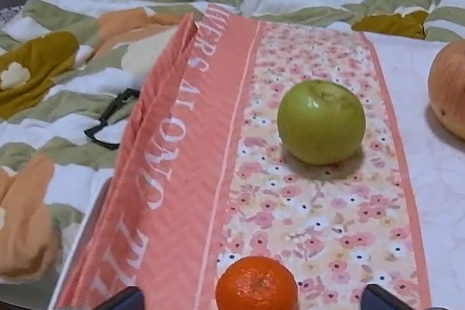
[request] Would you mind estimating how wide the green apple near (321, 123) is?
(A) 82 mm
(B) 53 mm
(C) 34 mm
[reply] B
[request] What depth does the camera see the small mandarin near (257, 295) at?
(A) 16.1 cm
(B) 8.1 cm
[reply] A
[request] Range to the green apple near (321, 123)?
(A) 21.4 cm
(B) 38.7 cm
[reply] A
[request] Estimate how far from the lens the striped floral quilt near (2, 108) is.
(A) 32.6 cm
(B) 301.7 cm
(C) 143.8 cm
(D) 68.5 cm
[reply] D
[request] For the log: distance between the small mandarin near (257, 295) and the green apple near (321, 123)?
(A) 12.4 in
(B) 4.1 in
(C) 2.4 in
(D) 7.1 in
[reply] B
